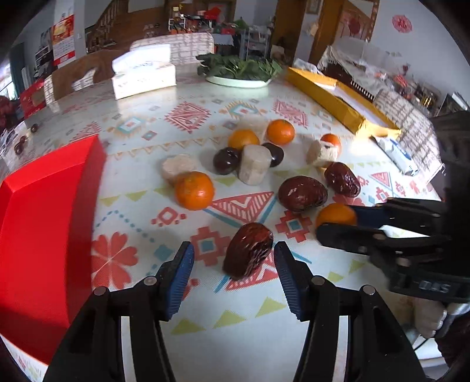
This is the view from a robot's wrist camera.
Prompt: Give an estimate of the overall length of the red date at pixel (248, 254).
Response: around 4.3 cm

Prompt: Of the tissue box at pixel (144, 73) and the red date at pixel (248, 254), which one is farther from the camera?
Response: the tissue box

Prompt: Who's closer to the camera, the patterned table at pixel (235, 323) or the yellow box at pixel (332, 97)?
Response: the patterned table

